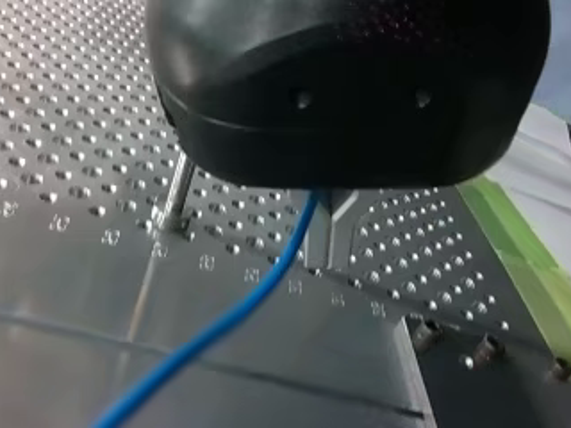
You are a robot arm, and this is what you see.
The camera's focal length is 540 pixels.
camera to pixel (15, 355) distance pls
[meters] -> It's about 0.159 meters away.
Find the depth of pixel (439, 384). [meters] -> That's 0.210 meters.
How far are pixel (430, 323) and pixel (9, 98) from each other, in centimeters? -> I'd say 23.6 centimeters.
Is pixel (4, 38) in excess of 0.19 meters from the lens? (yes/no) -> Yes
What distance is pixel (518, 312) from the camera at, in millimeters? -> I'd say 284 millimeters.
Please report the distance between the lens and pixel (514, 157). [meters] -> Its depth is about 0.555 meters.
